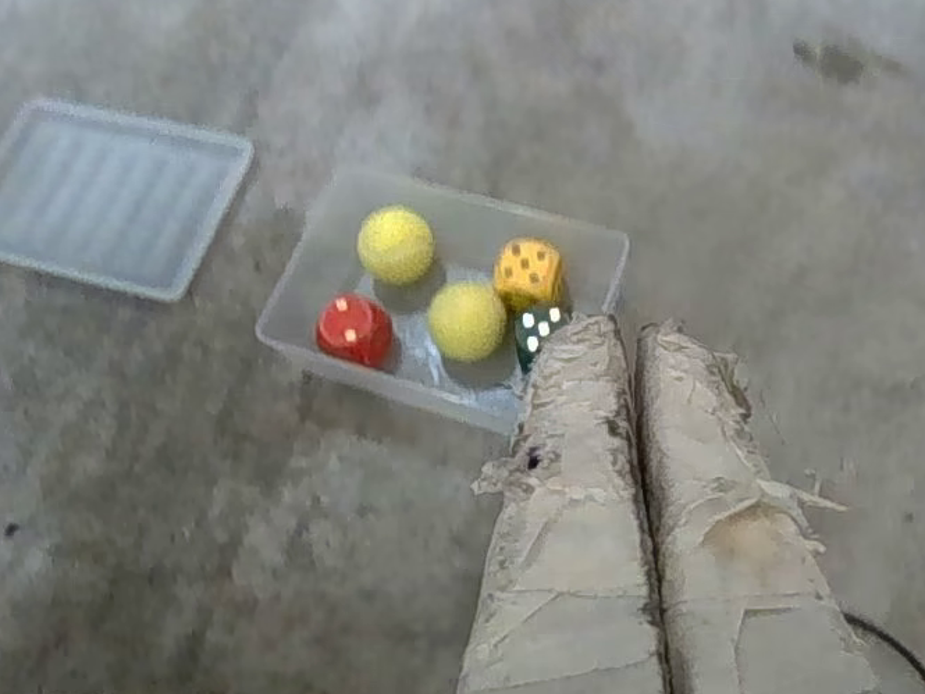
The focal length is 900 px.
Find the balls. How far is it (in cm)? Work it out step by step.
Position in the image: (395, 245)
Opposite edges: (383, 207), (410, 287)
Apparent size = sqrt((410 - 383)^2 + (287 - 207)^2) = 84 px
Physical size ≈ 7.3 cm
Distance from the camera = focal length * physical size / apparent size = 900 * 7.3 / 84 = 78.2 cm
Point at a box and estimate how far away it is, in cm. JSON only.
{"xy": [381, 388], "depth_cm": 76.7}
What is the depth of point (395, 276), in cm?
78.2
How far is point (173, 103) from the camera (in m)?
0.929
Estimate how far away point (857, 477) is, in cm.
71.2
